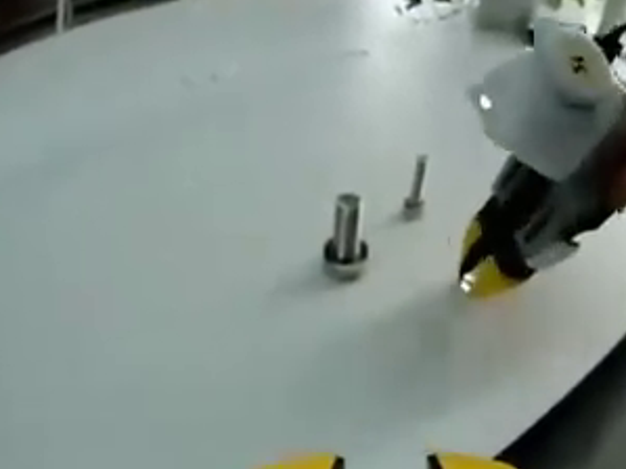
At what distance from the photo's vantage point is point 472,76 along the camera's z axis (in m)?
0.652

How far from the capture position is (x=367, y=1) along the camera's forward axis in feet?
3.237

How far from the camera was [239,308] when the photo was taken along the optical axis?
0.325 m

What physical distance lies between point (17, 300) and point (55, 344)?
0.240ft

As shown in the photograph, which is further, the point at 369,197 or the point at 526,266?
the point at 369,197

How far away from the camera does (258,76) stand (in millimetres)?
622

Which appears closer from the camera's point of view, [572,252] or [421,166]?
[572,252]

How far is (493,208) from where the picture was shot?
300 millimetres

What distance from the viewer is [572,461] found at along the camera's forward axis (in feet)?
0.737

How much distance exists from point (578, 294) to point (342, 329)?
20.9 cm

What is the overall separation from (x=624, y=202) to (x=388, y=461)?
0.209 meters

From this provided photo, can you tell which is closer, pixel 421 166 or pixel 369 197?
pixel 421 166

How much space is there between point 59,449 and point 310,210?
29.0 centimetres

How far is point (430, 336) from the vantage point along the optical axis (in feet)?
1.001

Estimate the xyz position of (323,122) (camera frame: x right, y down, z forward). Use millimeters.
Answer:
(11, -134, 522)

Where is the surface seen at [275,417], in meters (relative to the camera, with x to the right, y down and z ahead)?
(-0.026, 0.114, 0.263)

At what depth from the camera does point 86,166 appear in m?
0.467

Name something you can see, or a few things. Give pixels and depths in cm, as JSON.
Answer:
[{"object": "thick stud", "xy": [346, 231], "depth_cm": 32.0}, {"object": "thin stud", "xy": [417, 185], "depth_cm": 38.1}]
